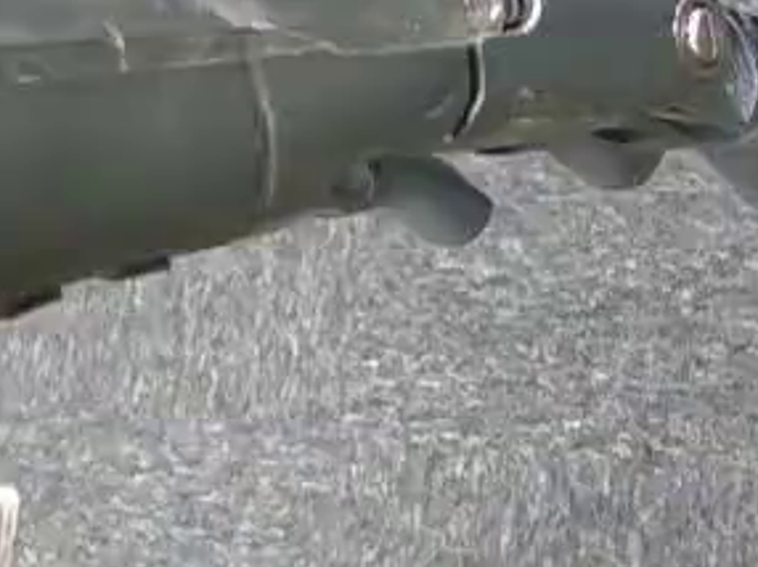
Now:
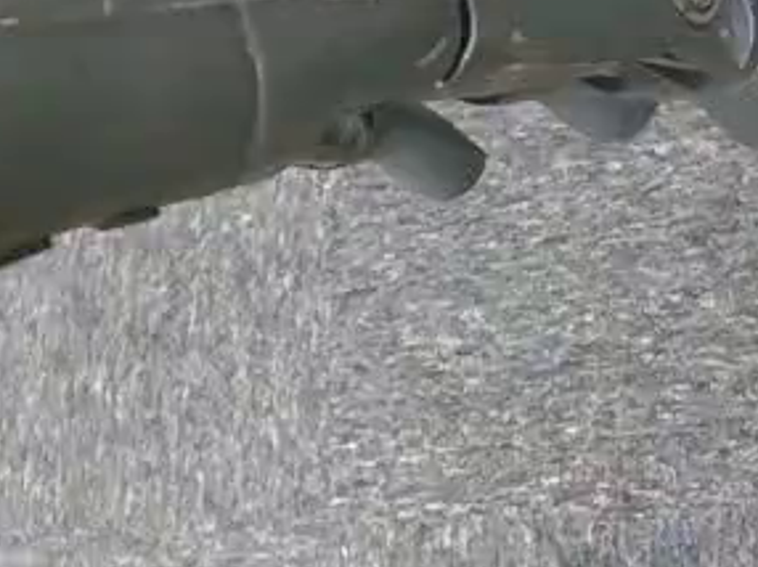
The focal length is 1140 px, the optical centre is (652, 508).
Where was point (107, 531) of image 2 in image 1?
[113, 417]
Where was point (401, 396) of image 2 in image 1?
[429, 318]
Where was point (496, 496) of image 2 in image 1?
[515, 433]
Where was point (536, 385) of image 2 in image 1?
[569, 325]
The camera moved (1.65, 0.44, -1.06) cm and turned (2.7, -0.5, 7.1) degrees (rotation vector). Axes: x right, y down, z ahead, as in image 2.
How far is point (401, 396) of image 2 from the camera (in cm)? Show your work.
Same point in image 1: (429, 318)
Lens distortion: small
With the camera's turn undone = (429, 318) rotated by (-2.7, 0.5, -7.1) degrees = (422, 401)
Parallax in x = 422 - 401 = 21 px
Pixels from centre = 422 - 652 = -230 px
Depth = (focal length * move right - pixels from centre * move ahead) / parallax = (1140 * 1.65 - (-230) * (-1.06)) / 21 = (1881 - 243.8) / 21 = 1637.2 / 21 = 78.0 cm
